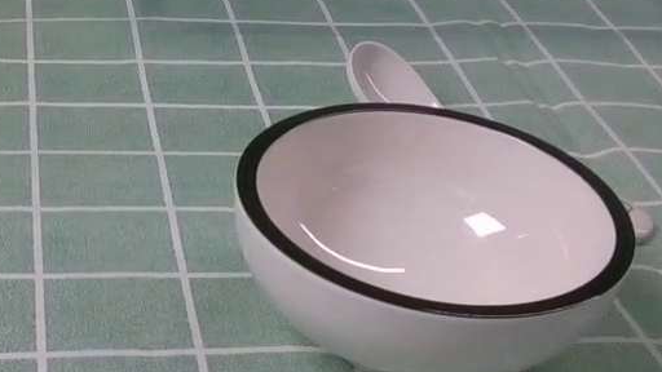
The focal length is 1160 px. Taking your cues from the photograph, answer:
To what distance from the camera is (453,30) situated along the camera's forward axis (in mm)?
583

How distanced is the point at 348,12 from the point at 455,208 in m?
0.225

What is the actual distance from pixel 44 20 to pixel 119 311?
0.219 meters

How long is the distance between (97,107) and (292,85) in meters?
0.089

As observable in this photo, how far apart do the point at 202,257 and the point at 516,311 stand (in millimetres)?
129

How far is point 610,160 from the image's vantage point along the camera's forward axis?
19.37 inches

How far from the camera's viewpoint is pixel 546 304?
0.309m

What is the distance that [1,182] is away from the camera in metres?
0.414

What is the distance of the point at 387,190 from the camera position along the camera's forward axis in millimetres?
387

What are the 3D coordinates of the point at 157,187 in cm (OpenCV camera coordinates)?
(-6.4, 0.1, 42.7)

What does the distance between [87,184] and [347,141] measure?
4.07 inches

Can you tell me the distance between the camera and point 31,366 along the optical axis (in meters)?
0.334

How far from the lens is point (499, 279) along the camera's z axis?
363 mm

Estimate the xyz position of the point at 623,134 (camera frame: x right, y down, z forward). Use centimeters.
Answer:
(12.2, -2.1, 51.4)

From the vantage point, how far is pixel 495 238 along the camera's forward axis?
377 mm

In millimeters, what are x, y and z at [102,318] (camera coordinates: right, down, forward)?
(-71, 41, 358)

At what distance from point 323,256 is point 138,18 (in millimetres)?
235

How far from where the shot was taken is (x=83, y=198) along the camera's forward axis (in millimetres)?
414
